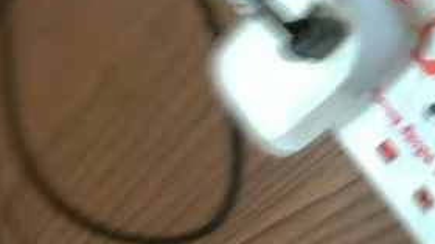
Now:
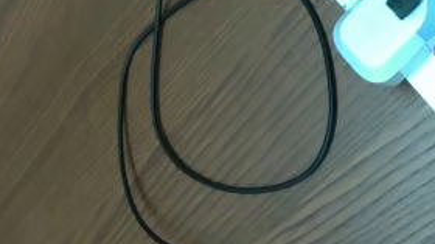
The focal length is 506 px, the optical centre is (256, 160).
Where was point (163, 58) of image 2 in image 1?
[15, 49]
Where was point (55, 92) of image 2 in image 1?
out of view
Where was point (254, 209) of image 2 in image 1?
out of view
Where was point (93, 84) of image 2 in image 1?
out of view
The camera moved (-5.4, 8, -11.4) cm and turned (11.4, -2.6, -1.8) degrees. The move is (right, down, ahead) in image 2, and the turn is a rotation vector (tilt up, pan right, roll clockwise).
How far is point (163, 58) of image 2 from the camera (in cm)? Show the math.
Match in image 1: (15, 49)
Lens distortion: small
Corrected for the turn = (15, 49) rotated by (-11.4, 2.6, 1.8) degrees = (50, 146)
Shift in x = 50 − 163 = -113 px
Pixels from centre = 50 − 256 = -206 px
Depth = (focal length × move right − pixels from centre × move ahead) ÷ shift = (506 × (-5.4) − (-206) × (-11.4)) ÷ (-113) = (-2732.4 − 2348.4) ÷ (-113) = -5080.8 ÷ (-113) = 45.0 cm
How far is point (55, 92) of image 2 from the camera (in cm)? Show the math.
Match in image 1: out of view, so can't triangulate
Depth by eye ≈ 51.4 cm
